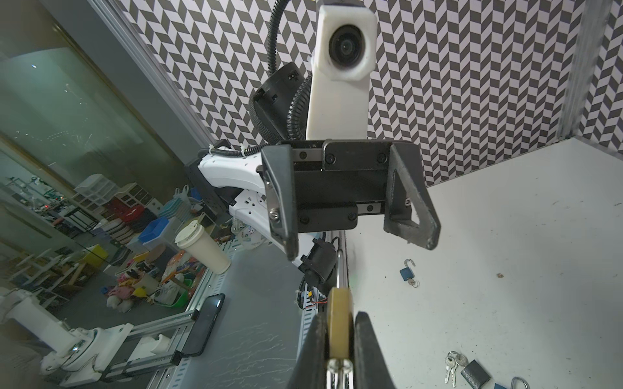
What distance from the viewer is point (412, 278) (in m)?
0.50

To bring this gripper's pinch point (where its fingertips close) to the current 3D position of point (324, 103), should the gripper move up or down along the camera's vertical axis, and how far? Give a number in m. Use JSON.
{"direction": "up", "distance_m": 0.120}

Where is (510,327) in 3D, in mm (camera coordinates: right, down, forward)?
(303, 195, 373)

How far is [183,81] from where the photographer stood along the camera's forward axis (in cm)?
55.9

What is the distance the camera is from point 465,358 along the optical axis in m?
0.36

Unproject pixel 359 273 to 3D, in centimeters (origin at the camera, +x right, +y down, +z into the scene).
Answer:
(6.5, 16.1, 56.0)

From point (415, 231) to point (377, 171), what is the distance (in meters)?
0.06

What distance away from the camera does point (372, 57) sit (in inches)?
5.46

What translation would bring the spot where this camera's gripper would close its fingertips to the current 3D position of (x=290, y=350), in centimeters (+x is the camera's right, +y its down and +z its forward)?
(-10.0, 25.6, 39.4)

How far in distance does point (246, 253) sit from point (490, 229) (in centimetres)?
75.4

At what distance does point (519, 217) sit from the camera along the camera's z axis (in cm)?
50.6

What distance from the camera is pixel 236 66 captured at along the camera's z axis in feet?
1.78

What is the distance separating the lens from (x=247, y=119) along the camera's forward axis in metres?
0.62

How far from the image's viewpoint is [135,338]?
2.346 feet

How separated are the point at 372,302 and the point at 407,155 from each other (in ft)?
1.41

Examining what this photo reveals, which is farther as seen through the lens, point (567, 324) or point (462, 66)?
point (462, 66)

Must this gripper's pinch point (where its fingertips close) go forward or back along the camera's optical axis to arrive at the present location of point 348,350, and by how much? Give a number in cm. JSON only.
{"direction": "back", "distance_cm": 2.5}

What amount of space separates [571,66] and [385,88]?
0.47 m

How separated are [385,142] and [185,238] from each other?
745mm

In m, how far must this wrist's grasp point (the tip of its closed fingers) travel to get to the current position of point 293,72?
0.21

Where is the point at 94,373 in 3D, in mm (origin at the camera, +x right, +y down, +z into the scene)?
(-705, 454, 632)

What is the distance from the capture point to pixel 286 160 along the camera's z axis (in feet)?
0.40

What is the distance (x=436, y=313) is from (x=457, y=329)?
0.134 ft

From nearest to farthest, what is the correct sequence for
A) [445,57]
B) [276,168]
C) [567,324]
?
1. [276,168]
2. [567,324]
3. [445,57]

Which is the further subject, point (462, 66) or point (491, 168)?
point (491, 168)

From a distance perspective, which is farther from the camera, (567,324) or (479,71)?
(479,71)

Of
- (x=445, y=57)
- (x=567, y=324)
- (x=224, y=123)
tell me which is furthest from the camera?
(x=224, y=123)
